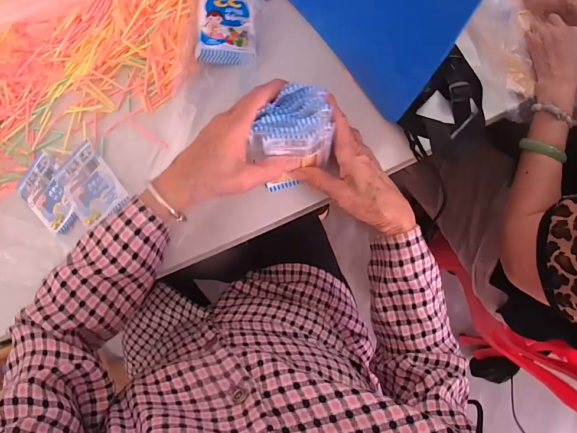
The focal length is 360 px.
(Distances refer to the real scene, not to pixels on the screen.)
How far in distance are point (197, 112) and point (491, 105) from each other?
0.366 meters

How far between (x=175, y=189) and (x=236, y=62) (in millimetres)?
191

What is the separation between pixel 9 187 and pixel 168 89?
10.14 inches

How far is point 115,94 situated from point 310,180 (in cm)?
26.6

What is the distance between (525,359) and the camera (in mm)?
581

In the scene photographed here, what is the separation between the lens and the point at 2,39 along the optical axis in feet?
1.229

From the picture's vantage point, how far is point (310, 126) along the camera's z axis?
0.309m

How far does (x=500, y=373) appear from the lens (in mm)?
855

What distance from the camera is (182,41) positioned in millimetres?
387

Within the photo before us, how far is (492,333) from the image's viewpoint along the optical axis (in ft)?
2.196

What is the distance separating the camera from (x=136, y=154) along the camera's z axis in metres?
0.390

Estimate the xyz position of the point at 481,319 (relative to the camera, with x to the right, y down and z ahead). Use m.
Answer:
(0.442, 0.226, 0.709)

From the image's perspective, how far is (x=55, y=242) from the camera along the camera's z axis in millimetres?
354

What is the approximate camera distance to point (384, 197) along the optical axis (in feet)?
1.094

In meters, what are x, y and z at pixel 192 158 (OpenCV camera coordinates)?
(-0.082, -0.051, 0.303)

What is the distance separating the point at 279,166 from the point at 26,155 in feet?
1.140

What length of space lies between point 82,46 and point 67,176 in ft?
0.618

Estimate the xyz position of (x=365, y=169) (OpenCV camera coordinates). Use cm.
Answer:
(7.3, -4.3, 33.2)
